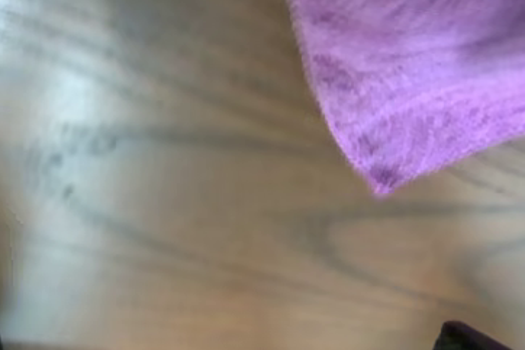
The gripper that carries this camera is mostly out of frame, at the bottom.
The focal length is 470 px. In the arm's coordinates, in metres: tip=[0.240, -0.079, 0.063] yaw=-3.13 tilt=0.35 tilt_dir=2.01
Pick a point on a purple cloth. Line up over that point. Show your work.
Purple cloth: pixel (485, 22)
Going straight down, the gripper lands at: (175, 114)
Error right in the picture ≈ 0.087 m
Error up in the picture ≈ 0.031 m
Picture right, in the arm's axes = (cos(yaw), sin(yaw)) = (cos(-3.13), sin(-3.13)) = (-1.000, -0.012)
Picture up, in the arm's axes = (-sin(yaw), cos(yaw)) = (0.012, -1.000)
Move = error right * picture right + error up * picture up = 0.087 * (-1.000, -0.012) + 0.031 * (0.012, -1.000) = (-0.087, -0.032) m
Goal = tip + move = (0.240, -0.079) + (-0.087, -0.032) = (0.153, -0.111) m
Distance to move = sqrt((-0.087)^2 + (-0.032)^2) = 0.093 m
Lined up before the move (within 0.02 m)? 0.093 >= 0.02, so no
